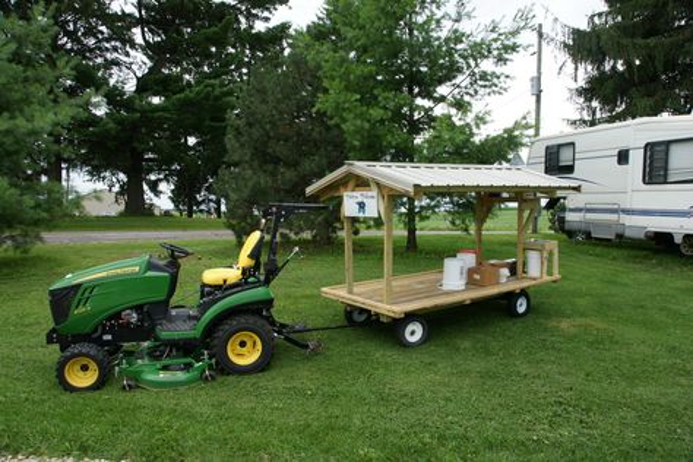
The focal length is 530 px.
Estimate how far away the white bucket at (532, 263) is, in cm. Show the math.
Edge pixels: (533, 250), (533, 277)
True span ≈ 38.4 cm
Apparent span = 277 - 250 = 27 px
Depth = focal length · true span / apparent span = 530 · 38.4 / 27 = 753.8 cm
